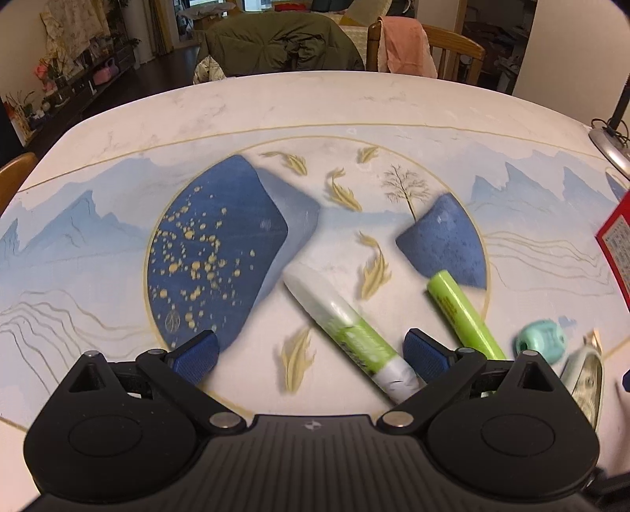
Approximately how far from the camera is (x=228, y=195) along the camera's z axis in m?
0.227

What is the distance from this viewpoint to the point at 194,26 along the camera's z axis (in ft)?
6.973

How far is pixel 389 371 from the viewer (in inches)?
5.14

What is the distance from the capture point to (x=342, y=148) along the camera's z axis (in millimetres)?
265

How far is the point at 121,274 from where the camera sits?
0.184m

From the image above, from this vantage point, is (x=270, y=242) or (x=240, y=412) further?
(x=270, y=242)

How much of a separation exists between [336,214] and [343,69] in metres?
0.930

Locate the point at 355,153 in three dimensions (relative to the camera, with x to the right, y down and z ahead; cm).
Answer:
(4.1, -10.2, 26.0)

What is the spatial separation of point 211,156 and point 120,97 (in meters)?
3.238

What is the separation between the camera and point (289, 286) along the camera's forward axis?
0.173m

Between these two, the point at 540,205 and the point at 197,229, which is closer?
the point at 197,229

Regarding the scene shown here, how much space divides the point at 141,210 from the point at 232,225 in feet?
0.297

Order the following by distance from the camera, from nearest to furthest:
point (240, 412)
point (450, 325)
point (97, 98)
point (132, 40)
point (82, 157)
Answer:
point (240, 412), point (450, 325), point (82, 157), point (97, 98), point (132, 40)

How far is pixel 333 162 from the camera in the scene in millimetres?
252

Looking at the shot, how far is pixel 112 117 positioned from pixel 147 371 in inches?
18.02

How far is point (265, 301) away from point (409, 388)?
0.312ft

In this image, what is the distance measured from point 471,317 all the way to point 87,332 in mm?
247

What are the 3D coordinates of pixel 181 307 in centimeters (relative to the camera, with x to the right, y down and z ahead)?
(-8.1, 2.8, 17.0)

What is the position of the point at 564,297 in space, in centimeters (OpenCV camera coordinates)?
(20.2, 2.8, 17.1)

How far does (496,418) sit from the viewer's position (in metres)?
0.052

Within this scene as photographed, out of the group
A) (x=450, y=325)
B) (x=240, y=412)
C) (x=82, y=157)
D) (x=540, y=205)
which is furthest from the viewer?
(x=82, y=157)

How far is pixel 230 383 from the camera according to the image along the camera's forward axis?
0.144 m

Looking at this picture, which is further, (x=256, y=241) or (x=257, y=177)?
(x=257, y=177)
